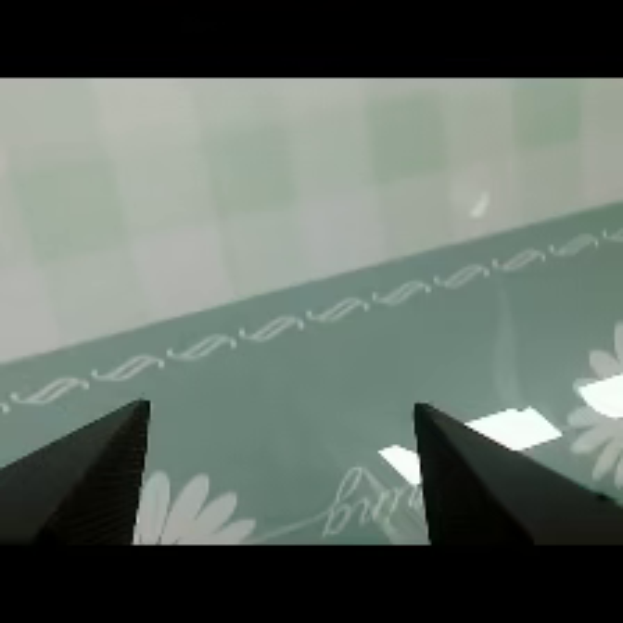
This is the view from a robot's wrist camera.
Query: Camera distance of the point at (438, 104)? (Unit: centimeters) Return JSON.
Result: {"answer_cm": 32.0}
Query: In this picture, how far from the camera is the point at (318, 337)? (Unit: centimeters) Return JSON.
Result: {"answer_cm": 33.2}
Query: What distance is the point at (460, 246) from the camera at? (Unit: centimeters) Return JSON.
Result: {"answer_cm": 34.3}
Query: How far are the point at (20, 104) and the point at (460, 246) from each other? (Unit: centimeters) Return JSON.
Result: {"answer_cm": 21.5}
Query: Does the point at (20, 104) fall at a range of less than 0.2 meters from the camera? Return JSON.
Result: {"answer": false}
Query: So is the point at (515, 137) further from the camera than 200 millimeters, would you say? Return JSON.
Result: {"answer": true}
